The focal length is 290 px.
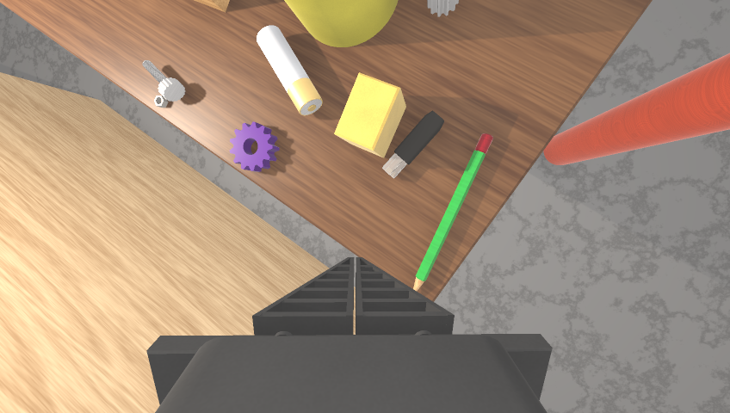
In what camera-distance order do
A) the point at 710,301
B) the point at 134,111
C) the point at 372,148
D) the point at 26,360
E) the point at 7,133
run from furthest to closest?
the point at 134,111, the point at 710,301, the point at 7,133, the point at 26,360, the point at 372,148

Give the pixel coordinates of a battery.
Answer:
(289, 70)

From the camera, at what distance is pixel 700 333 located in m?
0.784

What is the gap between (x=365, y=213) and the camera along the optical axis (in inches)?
9.16

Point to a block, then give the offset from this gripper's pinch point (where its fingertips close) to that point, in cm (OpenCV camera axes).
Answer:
(371, 114), offset (0.9, -8.4, 5.1)

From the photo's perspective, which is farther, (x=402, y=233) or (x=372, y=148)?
(x=402, y=233)

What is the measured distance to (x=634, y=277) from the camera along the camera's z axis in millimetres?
813

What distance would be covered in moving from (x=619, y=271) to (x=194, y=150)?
4.868ft

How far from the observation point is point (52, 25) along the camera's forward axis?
0.301m

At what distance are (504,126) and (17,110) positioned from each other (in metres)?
1.241

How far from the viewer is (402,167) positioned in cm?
21.4

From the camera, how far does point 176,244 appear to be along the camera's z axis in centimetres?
67.4

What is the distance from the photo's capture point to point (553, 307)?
864 millimetres

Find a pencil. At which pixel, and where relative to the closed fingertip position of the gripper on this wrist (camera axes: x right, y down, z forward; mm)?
(453, 209), offset (69, -23, 76)

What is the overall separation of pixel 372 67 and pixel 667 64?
1013mm

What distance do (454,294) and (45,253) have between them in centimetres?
95.4

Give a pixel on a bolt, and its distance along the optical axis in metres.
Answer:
[166, 85], 0.249 metres

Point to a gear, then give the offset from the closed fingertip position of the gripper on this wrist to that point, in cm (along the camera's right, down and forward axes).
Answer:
[245, 147], offset (-9.7, -7.6, 11.4)

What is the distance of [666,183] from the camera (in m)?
0.786

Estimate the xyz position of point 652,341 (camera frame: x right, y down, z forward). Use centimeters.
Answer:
(80.9, 37.9, 81.0)

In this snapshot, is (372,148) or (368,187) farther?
(368,187)

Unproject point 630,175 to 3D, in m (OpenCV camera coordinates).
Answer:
(0.741, -0.088, 0.804)

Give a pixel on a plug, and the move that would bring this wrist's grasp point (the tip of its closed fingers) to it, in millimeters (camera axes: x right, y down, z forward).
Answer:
(414, 143), offset (40, -71, 75)
